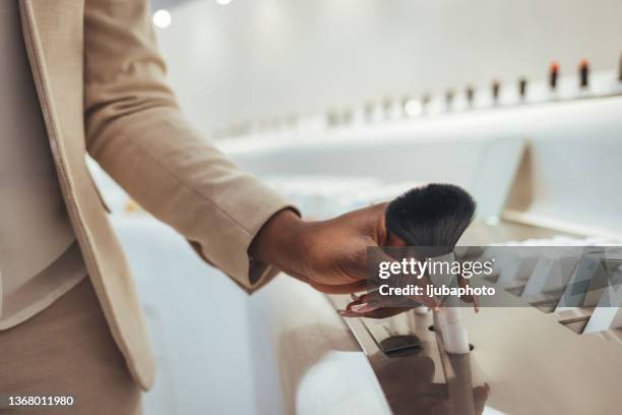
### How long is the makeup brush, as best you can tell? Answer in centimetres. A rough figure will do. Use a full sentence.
The longest side of the makeup brush is approximately 14 cm.

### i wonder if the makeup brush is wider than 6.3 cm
no

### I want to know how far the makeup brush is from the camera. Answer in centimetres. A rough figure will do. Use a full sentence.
The distance between the camera and the makeup brush comes out to 70 cm.

